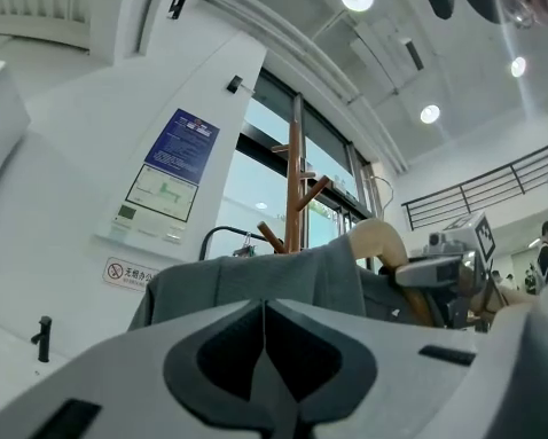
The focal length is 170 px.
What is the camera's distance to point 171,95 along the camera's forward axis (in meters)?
0.883

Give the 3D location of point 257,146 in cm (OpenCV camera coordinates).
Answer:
(-16.6, -75.6, 168.6)

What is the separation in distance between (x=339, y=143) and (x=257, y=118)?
2.547 m

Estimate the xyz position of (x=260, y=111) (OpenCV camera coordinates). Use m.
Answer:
(-0.164, -1.440, 2.074)

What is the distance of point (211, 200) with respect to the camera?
88.3cm

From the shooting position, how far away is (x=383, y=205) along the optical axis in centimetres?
393.7

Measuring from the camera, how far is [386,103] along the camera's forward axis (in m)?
3.715

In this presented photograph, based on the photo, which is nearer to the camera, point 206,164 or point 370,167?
point 206,164

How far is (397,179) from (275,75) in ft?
16.160

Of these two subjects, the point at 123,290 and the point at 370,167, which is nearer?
the point at 123,290

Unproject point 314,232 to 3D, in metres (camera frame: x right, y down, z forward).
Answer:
(0.472, 0.147, 1.979)

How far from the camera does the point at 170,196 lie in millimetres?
744

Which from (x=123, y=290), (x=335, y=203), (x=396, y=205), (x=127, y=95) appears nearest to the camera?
(x=123, y=290)

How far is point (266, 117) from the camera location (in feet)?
6.941

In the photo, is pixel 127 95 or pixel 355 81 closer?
pixel 127 95

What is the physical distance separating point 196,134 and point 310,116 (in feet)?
9.694

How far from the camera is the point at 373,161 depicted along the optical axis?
4.440 meters

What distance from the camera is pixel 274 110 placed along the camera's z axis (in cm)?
237.9

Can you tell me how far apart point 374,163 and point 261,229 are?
5.301 m

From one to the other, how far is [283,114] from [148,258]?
272.8 cm

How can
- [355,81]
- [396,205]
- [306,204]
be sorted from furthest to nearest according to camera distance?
1. [396,205]
2. [355,81]
3. [306,204]

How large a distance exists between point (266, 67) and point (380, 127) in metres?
3.093

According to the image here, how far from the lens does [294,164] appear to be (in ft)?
1.418
